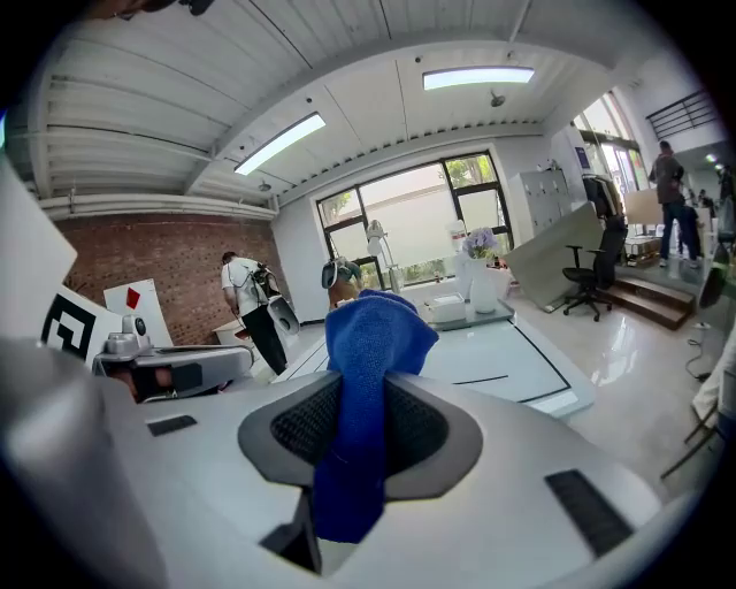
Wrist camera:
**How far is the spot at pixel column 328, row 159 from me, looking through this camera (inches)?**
98.9 in.

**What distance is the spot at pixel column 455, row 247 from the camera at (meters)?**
The camera is 2.440 m from the spot at pixel column 455, row 247.

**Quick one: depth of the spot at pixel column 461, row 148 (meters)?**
Roughly 2.290 m.

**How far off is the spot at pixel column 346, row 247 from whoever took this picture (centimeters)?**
Somewhere near 357.0 cm.

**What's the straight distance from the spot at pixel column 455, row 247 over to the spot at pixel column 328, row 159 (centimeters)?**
Somewhere around 256.3 cm.

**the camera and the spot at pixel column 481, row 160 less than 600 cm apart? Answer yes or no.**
Yes.

